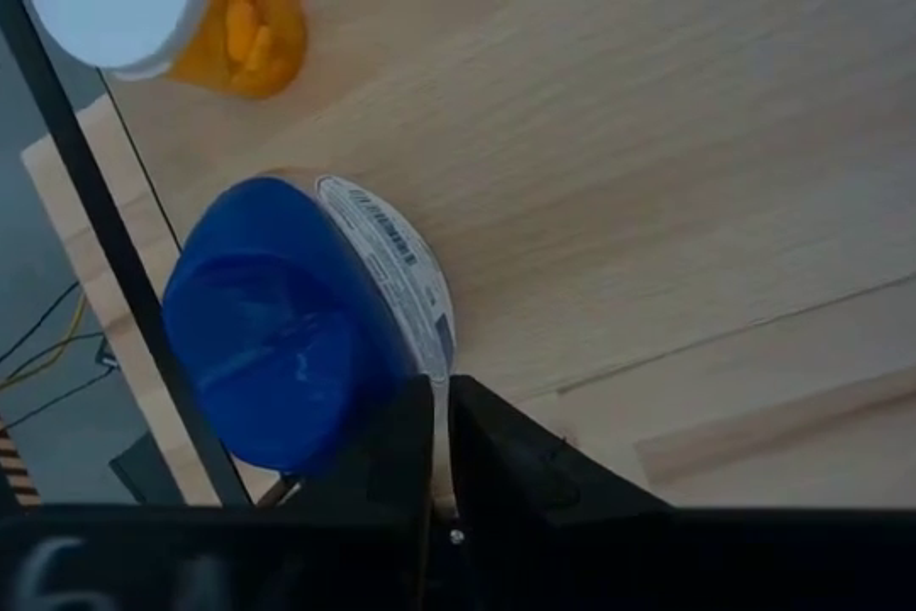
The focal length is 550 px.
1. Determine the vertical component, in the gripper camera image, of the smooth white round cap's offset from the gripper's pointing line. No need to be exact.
3 inches up.
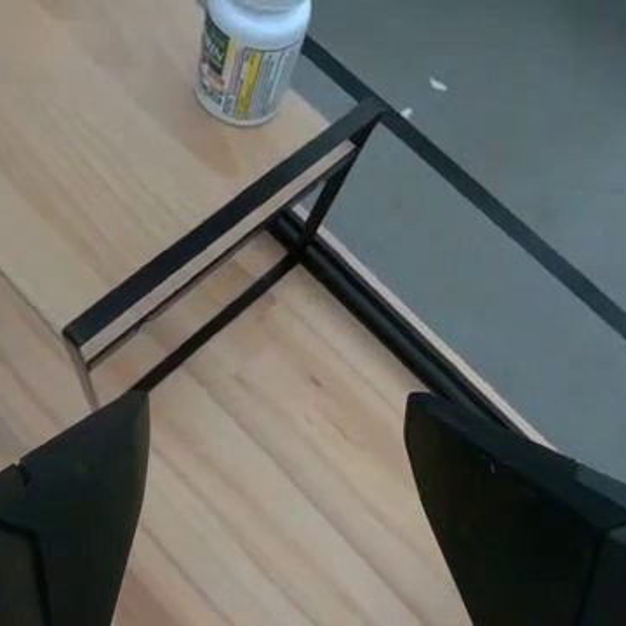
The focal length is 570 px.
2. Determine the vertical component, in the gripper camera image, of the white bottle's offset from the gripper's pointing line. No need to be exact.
3 inches up.
